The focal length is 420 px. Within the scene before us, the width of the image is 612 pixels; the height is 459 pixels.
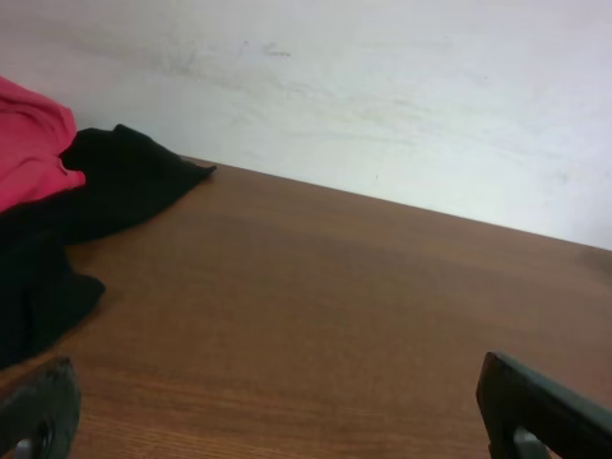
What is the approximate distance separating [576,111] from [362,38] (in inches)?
12.19

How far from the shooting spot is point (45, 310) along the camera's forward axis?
0.921ft

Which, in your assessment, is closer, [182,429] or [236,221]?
[182,429]

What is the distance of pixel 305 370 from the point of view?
0.317m

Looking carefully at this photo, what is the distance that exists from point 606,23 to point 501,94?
0.442 feet

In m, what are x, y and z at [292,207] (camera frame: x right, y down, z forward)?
(-0.018, -0.029, 0.544)

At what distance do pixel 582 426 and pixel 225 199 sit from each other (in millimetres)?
476

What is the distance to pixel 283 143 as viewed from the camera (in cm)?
60.0

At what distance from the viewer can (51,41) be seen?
1.732ft

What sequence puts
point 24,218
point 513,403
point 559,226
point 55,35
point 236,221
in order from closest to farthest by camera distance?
point 513,403
point 24,218
point 236,221
point 55,35
point 559,226

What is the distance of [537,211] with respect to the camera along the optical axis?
2.145 feet

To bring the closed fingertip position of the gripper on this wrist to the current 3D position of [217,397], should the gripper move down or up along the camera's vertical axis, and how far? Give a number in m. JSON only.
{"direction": "down", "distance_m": 0.080}

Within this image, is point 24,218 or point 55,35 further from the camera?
point 55,35

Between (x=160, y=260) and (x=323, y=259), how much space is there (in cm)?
17.2

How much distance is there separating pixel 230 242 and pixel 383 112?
293 millimetres

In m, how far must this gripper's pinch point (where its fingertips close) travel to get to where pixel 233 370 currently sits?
0.221

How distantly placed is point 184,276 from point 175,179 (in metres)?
0.184

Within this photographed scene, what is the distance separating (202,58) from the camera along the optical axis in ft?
1.773

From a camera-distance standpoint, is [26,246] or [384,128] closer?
[26,246]

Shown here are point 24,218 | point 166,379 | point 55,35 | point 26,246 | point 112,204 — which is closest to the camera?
point 166,379

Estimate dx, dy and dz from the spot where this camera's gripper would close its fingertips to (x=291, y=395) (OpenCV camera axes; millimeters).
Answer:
(-4, 84, 198)

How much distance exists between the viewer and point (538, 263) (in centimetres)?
58.1

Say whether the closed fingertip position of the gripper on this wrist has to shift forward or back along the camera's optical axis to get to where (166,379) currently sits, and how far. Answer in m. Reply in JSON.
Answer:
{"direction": "forward", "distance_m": 0.182}

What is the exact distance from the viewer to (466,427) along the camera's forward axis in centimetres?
31.0

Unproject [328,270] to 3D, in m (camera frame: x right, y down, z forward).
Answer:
(0.023, 0.044, 0.438)

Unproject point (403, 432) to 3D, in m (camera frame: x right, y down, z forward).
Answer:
(0.068, 0.142, 0.293)

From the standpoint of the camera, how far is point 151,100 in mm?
567
